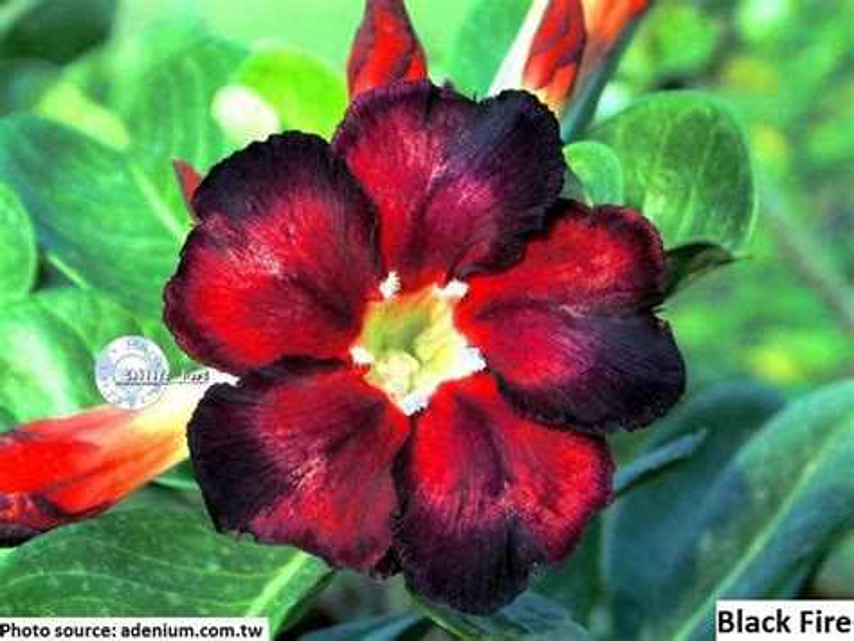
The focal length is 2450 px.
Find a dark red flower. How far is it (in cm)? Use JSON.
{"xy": [417, 341], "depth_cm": 34.9}
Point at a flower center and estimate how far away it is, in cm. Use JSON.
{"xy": [415, 344], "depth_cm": 34.9}
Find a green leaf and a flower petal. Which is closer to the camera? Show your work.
Green leaf: pixel (687, 171), depth: about 38.2 cm
Flower petal: pixel (274, 258), depth: about 32.9 cm
Depths: 32.9 < 38.2
Closer: flower petal
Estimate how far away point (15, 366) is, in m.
0.375
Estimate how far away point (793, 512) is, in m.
0.423
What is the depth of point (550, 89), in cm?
36.0
